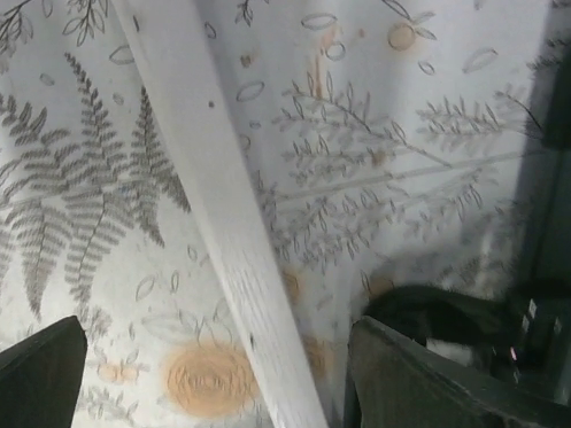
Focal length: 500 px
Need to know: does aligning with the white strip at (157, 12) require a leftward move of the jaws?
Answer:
yes
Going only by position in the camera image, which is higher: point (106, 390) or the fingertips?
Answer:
The fingertips.
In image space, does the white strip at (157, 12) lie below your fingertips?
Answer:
No.
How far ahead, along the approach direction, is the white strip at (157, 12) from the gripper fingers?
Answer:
About 8.3 cm.
